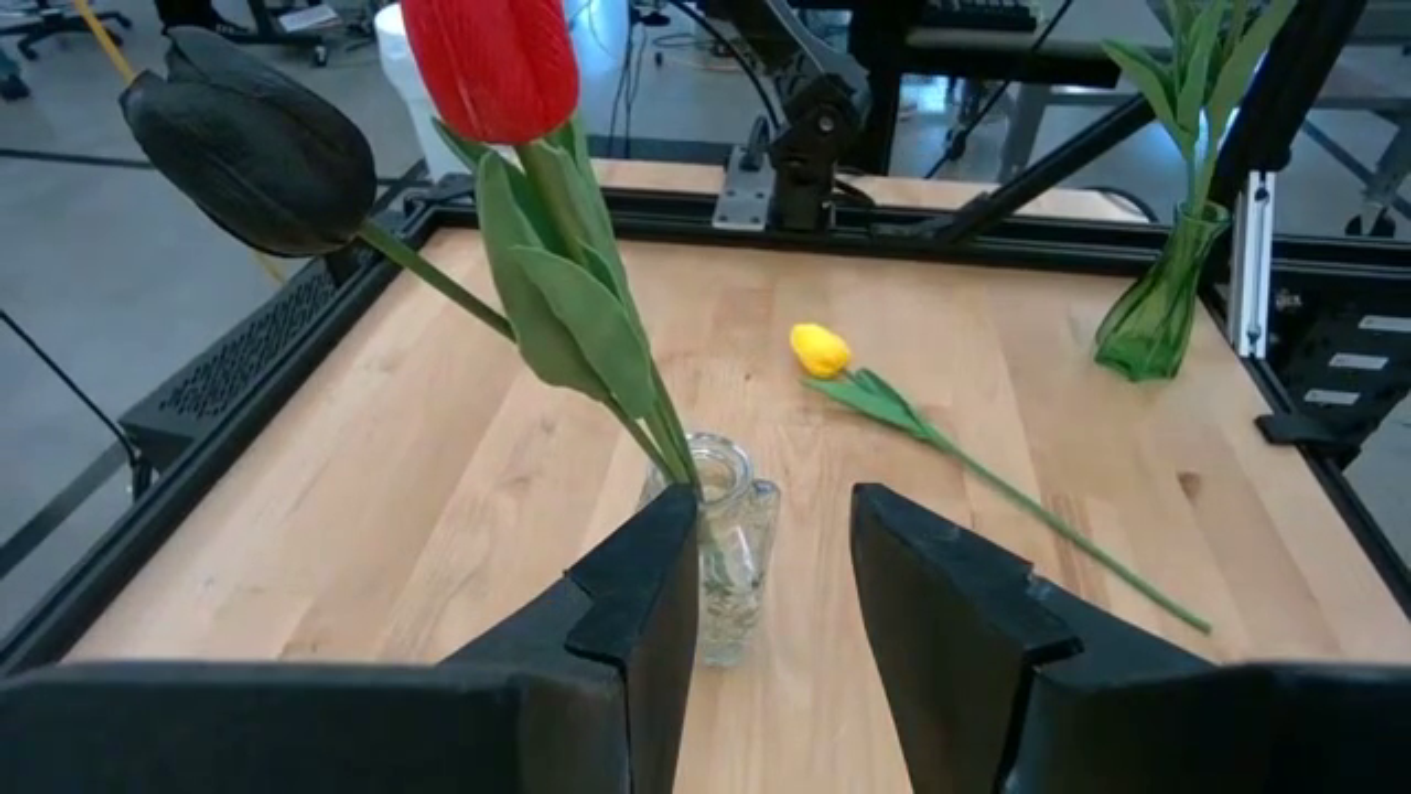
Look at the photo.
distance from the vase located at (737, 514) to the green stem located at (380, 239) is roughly 0.188 m
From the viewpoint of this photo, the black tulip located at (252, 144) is 0.142 m away.
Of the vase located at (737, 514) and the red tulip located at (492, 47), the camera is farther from the vase.
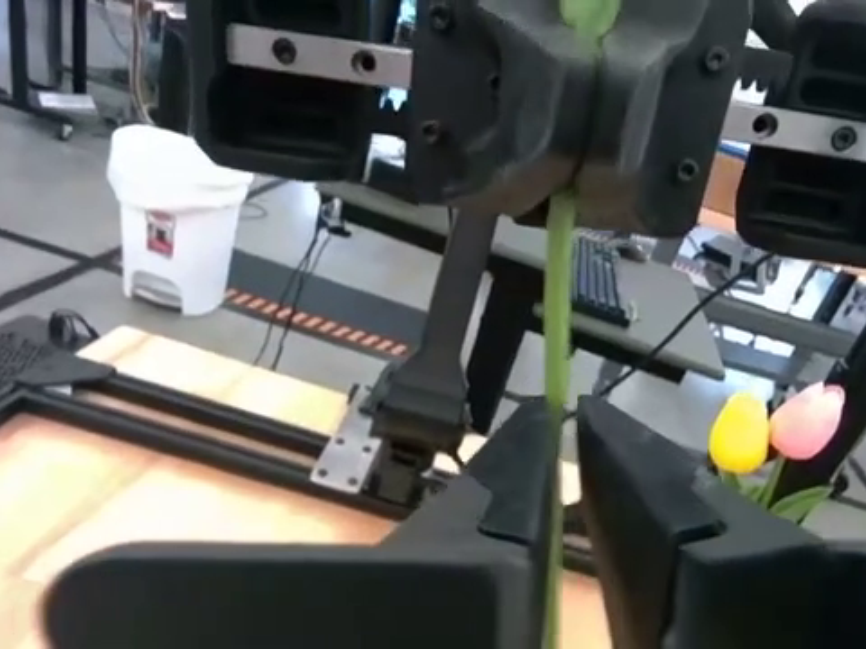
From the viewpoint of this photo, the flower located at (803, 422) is 0.326 m away.
